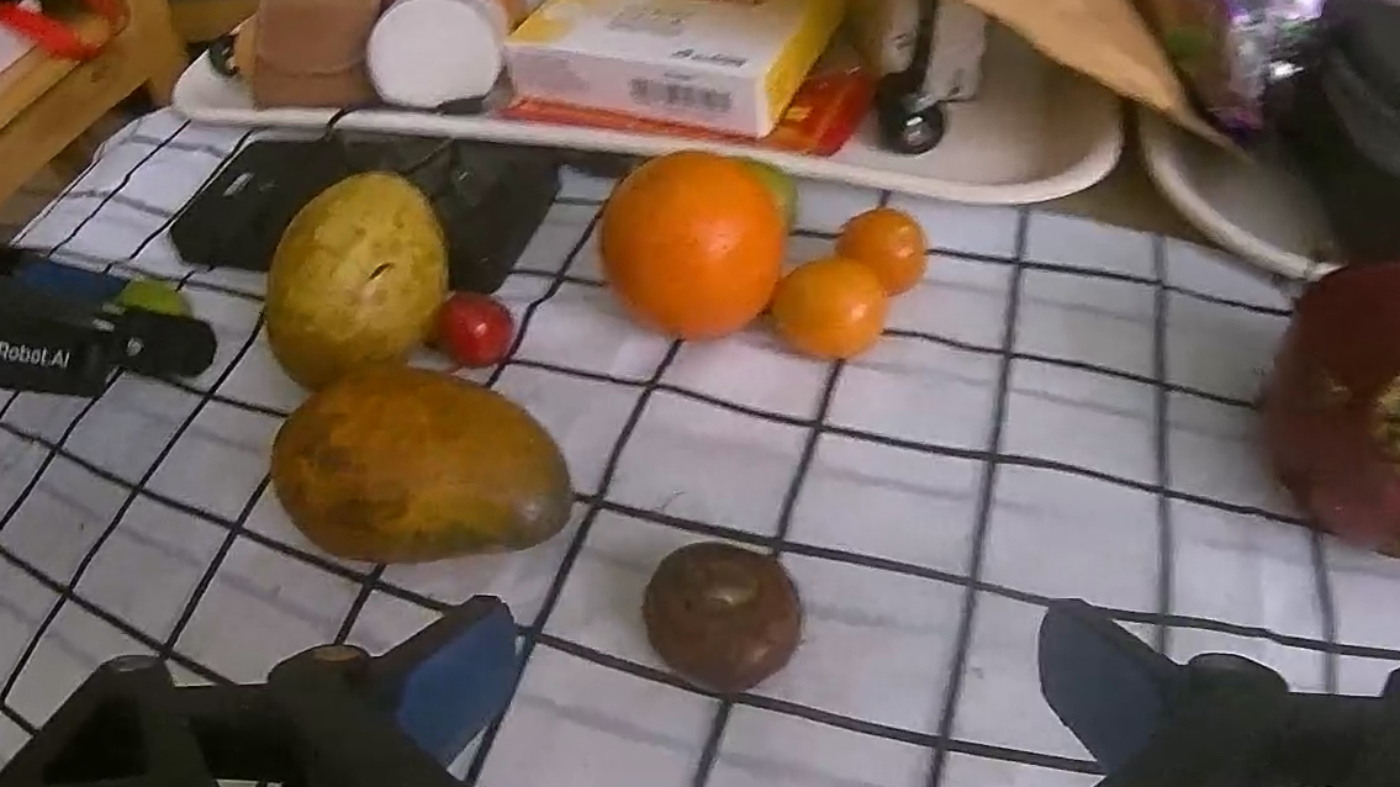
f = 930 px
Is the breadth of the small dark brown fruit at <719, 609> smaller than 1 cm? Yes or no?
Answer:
no
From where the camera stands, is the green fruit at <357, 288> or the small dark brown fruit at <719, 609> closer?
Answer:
The small dark brown fruit is in front.
